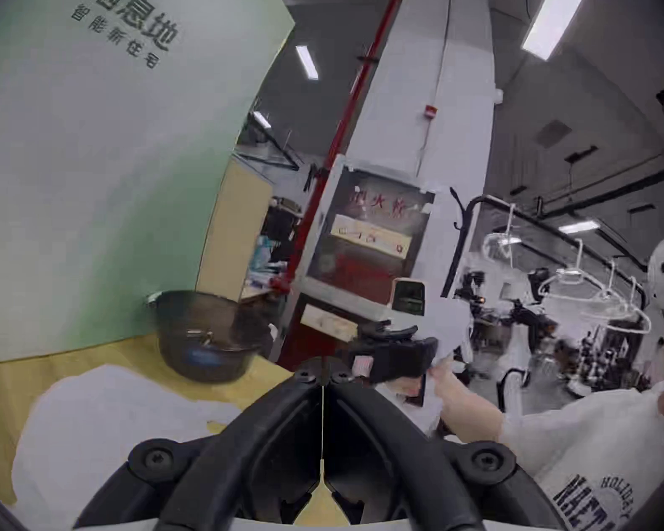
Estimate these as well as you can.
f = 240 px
The spot at pixel (317, 368) nearer to the lens than the spot at pixel (166, 349)? Return a boolean. True
The spot at pixel (358, 154) — depth? No need to be exact. Approximately 158 cm
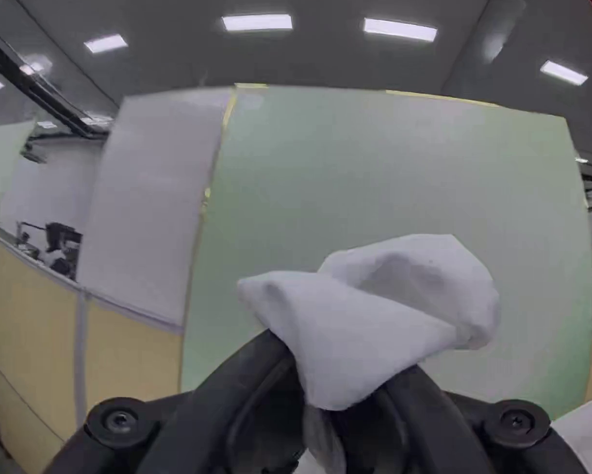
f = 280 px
The spot at pixel (224, 52) nearer to the lens than the spot at pixel (183, 122)? Return a boolean. False
The spot at pixel (397, 83) — depth? No need to be exact. Approximately 470 cm
